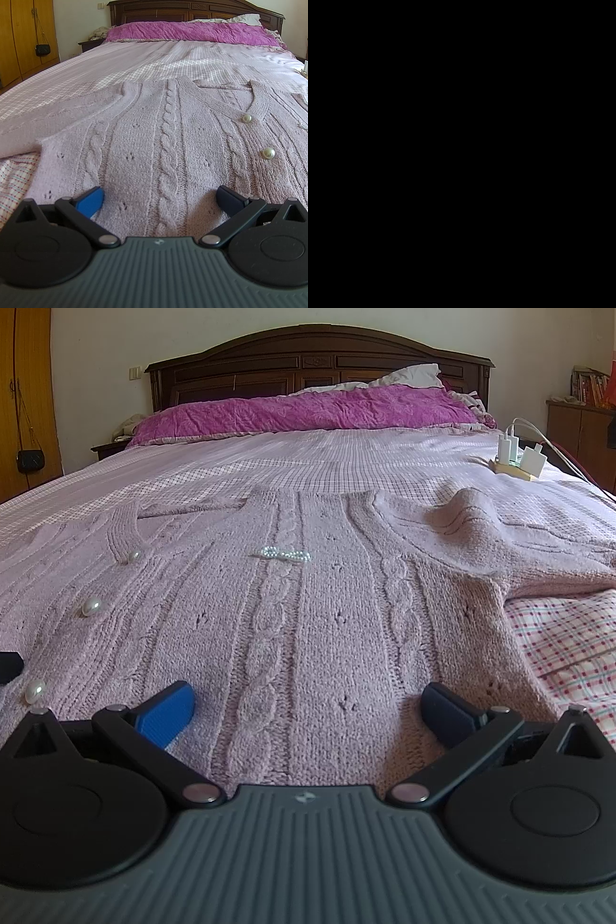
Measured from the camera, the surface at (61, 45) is 79 in away.
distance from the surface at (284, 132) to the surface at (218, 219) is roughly 7 in
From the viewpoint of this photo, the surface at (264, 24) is 55 in away.
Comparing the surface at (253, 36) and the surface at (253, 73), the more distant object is the surface at (253, 36).
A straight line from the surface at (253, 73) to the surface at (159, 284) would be 22 in long.
